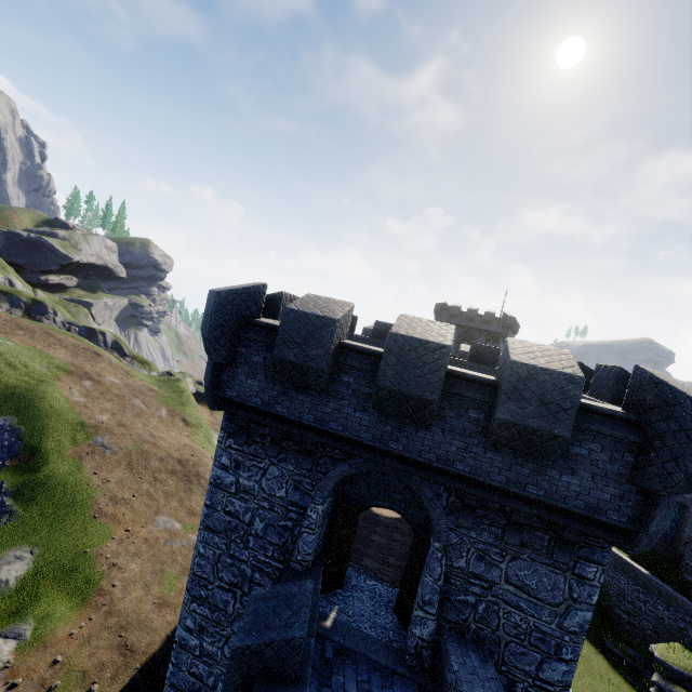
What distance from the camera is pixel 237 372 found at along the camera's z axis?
907 cm

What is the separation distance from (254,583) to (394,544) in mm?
5394

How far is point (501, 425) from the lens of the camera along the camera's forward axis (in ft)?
22.9

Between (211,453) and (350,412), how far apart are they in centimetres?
3261

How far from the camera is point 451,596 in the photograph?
8.10 meters

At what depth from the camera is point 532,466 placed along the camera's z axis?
23.7 feet

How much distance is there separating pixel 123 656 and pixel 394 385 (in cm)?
1945

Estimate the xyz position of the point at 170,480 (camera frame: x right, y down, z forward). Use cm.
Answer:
(-1462, 1120, 2880)

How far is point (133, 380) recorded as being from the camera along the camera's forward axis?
41.4 m

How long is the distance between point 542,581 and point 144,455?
31648mm

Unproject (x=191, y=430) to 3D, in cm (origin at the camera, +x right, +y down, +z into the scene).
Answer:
(-1694, 933, 3803)

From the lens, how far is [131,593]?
18.9 metres

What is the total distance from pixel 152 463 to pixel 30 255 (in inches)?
2281

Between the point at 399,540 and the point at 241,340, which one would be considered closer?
the point at 241,340

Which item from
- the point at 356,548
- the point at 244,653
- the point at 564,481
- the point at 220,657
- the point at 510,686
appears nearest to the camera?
the point at 244,653

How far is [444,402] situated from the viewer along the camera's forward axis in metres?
7.68

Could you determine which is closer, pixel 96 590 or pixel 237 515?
pixel 237 515

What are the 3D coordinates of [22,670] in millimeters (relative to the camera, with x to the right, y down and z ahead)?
(-13820, 13866, 14766)

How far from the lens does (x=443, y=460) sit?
7688mm

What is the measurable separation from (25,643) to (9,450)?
16077mm

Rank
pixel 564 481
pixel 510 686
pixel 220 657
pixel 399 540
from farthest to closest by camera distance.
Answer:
1. pixel 399 540
2. pixel 220 657
3. pixel 510 686
4. pixel 564 481

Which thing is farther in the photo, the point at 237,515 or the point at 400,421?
the point at 237,515

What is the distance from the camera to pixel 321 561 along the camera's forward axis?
30.9 feet
